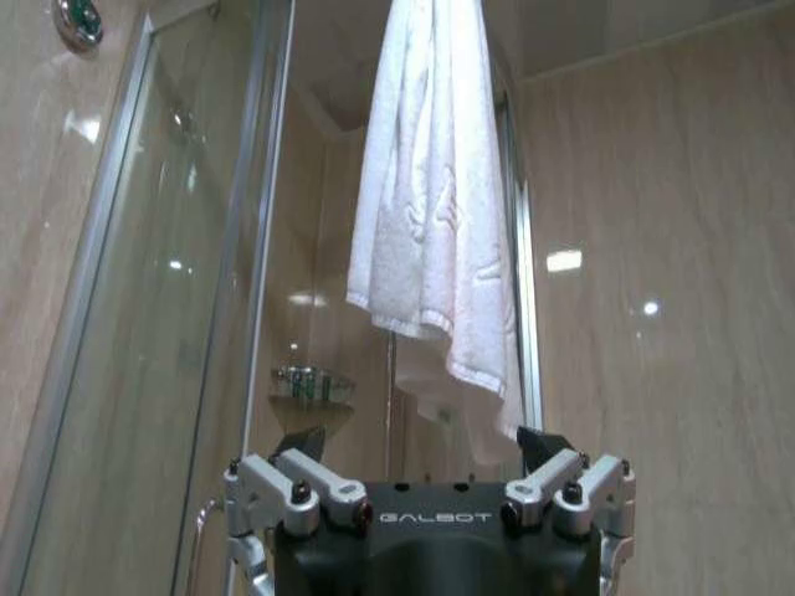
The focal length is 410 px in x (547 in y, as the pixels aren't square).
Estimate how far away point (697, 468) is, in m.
1.079
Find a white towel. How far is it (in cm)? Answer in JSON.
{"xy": [431, 276], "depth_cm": 59.0}
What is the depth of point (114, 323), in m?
0.817
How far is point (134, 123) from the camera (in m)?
0.967
